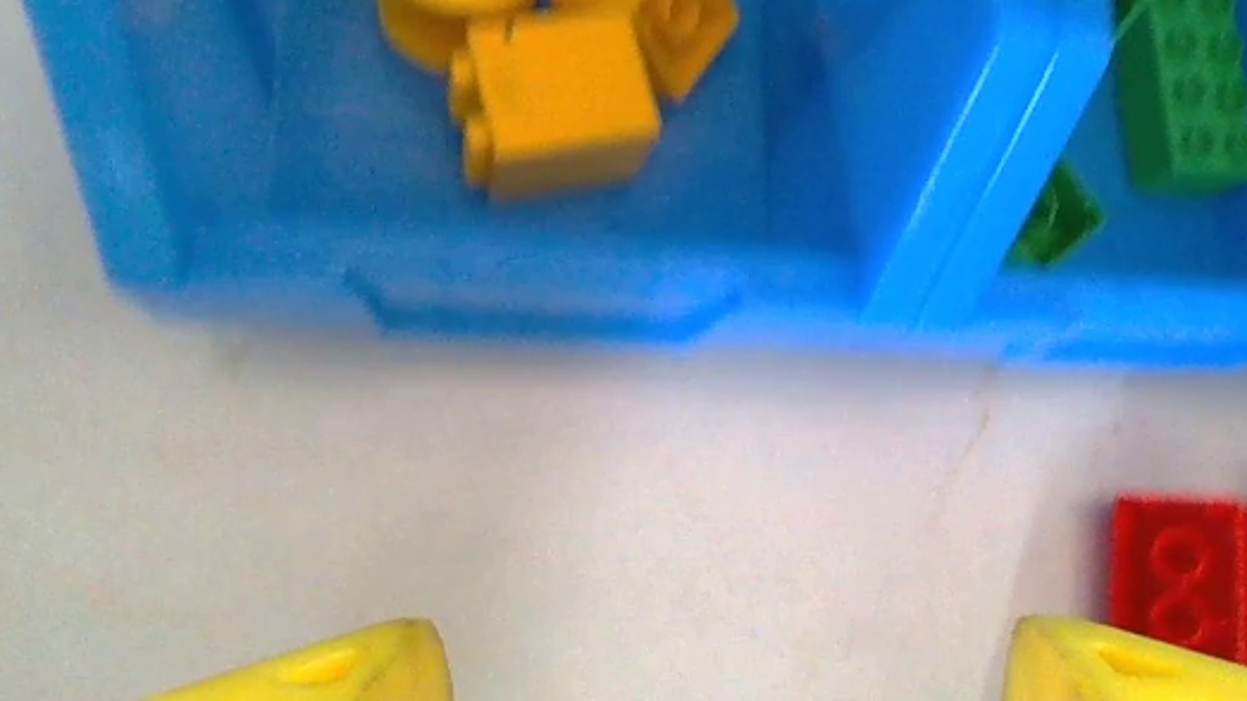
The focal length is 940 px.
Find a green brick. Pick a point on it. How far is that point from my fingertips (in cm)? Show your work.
Where the fingertips would meet: at (727, 667), depth ≈ 9.4 cm
Green brick: at (1179, 58), depth ≈ 28.0 cm
Forward = object depth - fingertip depth = 28.0 - 9.4 = 18.6 cm
Right of the fingertips ≈ 13.9 cm
Down from the fingertips ≈ -11.3 cm
Distance = √(forward² + right² + down²) = √(18.6² + 13.9² + (-11.3)²) = 25.8 cm
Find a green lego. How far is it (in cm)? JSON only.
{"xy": [1069, 218], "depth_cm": 25.7}
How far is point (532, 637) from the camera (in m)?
0.216
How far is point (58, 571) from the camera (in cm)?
19.4
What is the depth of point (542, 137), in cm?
20.9
